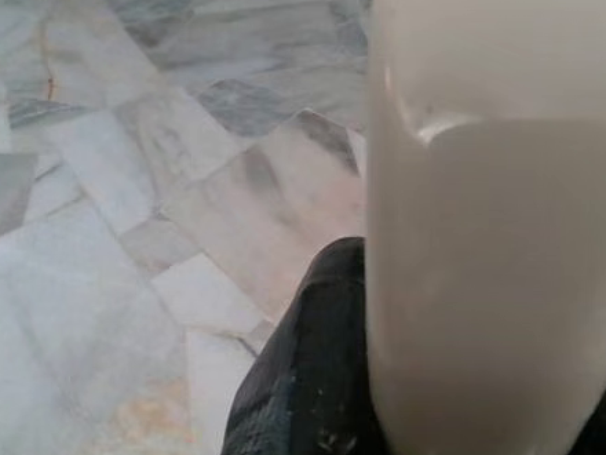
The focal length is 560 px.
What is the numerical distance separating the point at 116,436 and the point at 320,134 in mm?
736

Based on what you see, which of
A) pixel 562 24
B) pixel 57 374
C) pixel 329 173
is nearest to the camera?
pixel 562 24

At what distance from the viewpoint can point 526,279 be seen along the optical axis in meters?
0.084

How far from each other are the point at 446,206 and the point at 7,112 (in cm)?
141.0

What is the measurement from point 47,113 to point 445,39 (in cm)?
137.1

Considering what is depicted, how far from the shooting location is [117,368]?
884 millimetres

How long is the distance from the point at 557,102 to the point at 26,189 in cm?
121.1

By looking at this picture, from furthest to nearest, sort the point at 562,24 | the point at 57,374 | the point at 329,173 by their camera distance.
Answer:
1. the point at 329,173
2. the point at 57,374
3. the point at 562,24

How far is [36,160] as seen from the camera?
1.198 meters

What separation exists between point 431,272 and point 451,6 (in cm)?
3.9

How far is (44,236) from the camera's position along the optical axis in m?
1.061

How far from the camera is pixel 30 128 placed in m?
1.265

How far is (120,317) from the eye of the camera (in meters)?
0.945

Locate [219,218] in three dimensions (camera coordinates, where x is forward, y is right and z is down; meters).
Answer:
(1.087, -0.155, -0.016)

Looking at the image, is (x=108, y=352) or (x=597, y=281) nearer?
(x=597, y=281)

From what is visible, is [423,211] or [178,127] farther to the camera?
[178,127]

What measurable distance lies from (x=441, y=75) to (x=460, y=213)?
0.020 metres

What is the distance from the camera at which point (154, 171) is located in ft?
3.857

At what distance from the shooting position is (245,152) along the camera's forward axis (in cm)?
121.5

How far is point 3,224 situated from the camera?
108.3 cm

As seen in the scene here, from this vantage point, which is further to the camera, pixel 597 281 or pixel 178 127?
pixel 178 127

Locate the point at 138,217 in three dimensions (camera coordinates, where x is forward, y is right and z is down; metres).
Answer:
(1.091, -0.306, -0.018)

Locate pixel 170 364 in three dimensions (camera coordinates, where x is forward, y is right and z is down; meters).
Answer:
(0.887, -0.205, 0.214)
